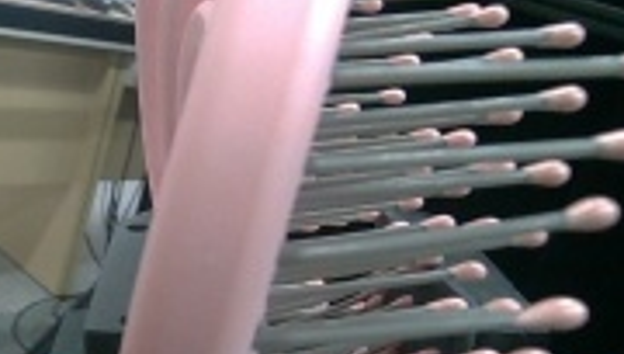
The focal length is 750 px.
**Question:** Range to the point at (57, 67)?
[A] 12ft [B] 5ft [C] 3ft [D] 26ft
**Answer:** [B] 5ft

**Question:** camera to the point at (622, 175) distance pls
[A] 13ft [B] 9ft [C] 6ft [D] 4ft
**Answer:** [D] 4ft

**Question:** What distance is the point at (53, 279) from the camera at?
[A] 3ft [B] 13ft [C] 6ft [D] 1ft
**Answer:** [C] 6ft

